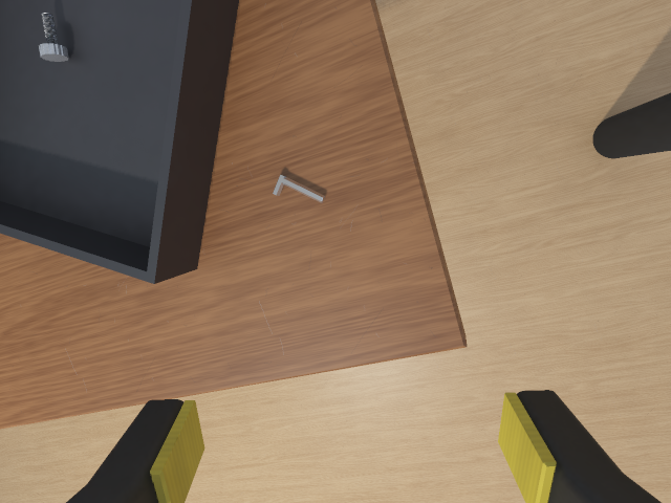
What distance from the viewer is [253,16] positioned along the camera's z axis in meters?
0.295

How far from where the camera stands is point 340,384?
1.143 m

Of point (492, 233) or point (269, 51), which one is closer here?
point (269, 51)

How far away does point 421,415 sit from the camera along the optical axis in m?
1.096

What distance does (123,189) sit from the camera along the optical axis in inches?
13.51

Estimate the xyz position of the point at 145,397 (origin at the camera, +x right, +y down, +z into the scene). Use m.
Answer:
(-0.174, 0.134, 0.377)

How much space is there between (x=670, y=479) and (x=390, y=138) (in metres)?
1.179

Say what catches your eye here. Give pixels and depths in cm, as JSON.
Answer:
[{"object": "bolt", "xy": [52, 45], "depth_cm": 32.0}, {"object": "bin", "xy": [113, 128], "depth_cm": 33.6}, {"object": "hex key", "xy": [296, 187], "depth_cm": 30.2}]

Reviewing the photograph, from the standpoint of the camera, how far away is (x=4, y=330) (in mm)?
409

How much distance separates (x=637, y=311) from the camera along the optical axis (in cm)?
92.6

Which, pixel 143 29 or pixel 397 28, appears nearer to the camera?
pixel 143 29

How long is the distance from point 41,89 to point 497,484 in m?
1.236

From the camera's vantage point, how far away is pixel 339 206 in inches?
11.88

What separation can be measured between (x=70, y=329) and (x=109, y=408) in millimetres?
83

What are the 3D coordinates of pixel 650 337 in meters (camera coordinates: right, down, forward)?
(0.709, 0.195, 0.928)

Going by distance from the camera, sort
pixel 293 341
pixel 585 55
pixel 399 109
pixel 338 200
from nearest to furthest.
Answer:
pixel 399 109
pixel 338 200
pixel 293 341
pixel 585 55

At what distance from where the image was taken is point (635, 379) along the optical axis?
0.949 m

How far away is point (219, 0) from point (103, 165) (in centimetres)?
16.6
